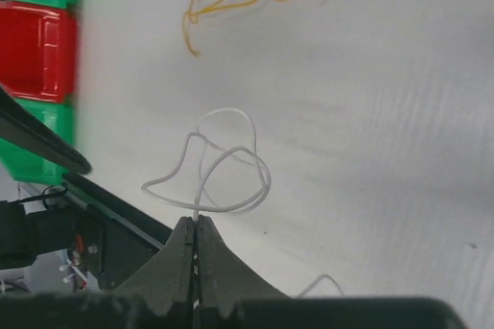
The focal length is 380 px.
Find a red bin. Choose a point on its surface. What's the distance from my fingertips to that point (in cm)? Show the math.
Where the fingertips would meet: at (196, 222), depth ≈ 14.9 cm
Red bin: at (33, 37), depth ≈ 59.8 cm
Forward = object depth - fingertip depth = 59.8 - 14.9 = 44.9 cm
Right of the fingertips ≈ -26.7 cm
Down from the fingertips ≈ -24.3 cm
Total distance = √(forward² + right² + down²) = √(44.9² + (-26.7)² + (-24.3)²) = 57.6 cm
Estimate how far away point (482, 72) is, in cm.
17.4
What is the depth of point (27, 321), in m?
0.032
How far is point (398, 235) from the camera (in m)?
0.210
